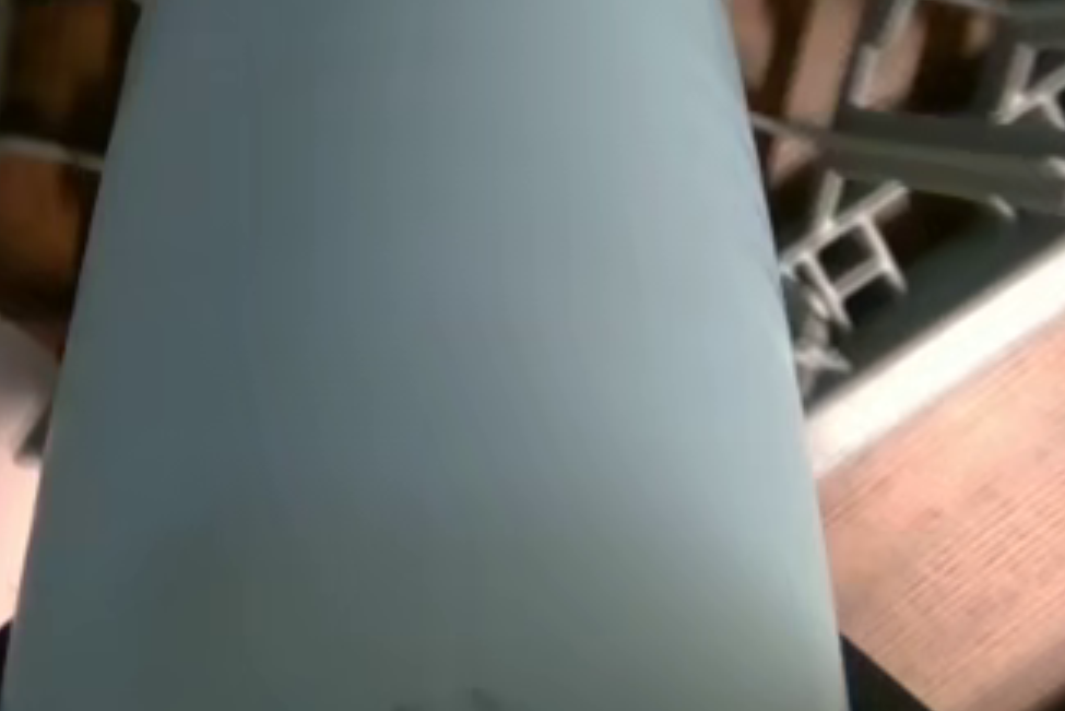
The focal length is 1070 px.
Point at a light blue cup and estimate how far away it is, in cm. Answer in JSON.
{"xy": [437, 348], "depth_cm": 7.0}
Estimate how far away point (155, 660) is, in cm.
6.5
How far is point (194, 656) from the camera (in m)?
0.064
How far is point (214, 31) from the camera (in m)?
0.094
